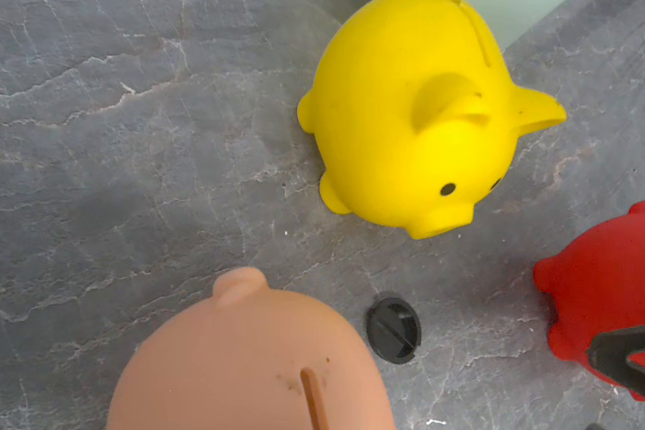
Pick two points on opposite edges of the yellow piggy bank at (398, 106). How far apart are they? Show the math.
Real size ≈ 10.8 cm
Endpoints: (330, 43), (490, 191)
Size in pixels = √((490 - 330)² + (191 - 43)²) = 218 px
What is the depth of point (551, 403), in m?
0.33
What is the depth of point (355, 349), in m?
0.15
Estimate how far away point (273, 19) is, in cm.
28.3
